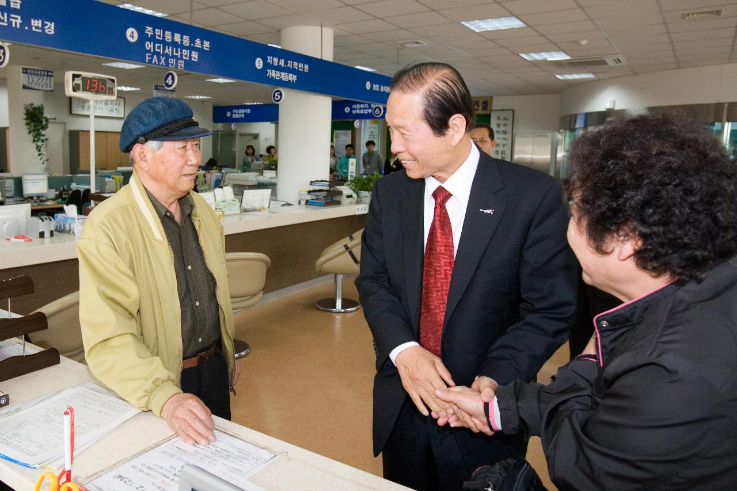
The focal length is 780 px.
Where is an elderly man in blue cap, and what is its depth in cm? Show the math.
Position in the image: (159, 280)
Edge pixels: (147, 100), (183, 439)
Span in pixels = sqrt((183 - 147)**2 + (439 - 100)**2) = 341 px
Actual span ~ 93.5 cm
Distance from the camera = focal length * actual span / span in pixels = 780 * 93.5 / 341 = 213.9 cm
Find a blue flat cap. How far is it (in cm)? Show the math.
Position in the image: (159, 123)
Edge pixels: (120, 129), (211, 131)
Span in pixels = sqrt((211 - 120)**2 + (131 - 129)**2) = 91 px
Actual span ~ 25.3 cm
Distance from the camera = focal length * actual span / span in pixels = 780 * 25.3 / 91 = 216.9 cm
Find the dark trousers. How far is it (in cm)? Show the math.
Position in the image: (210, 384)
Edge pixels: (202, 364), (223, 419)
Span in pixels = sqrt((223 - 202)**2 + (419 - 364)**2) = 59 px
Actual span ~ 17.7 cm
Distance from the camera = focal length * actual span / span in pixels = 780 * 17.7 / 59 = 234.0 cm
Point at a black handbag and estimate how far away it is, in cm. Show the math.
Position in the image: (505, 477)
Edge pixels: (463, 483), (539, 476)
Span in pixels = sqrt((539 - 463)**2 + (483 - 476)**2) = 76 px
Actual span ~ 15.4 cm
Distance from the camera = focal length * actual span / span in pixels = 780 * 15.4 / 76 = 158.1 cm
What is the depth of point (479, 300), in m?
2.066
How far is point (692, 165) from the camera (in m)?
1.394
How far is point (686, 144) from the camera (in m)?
1.409
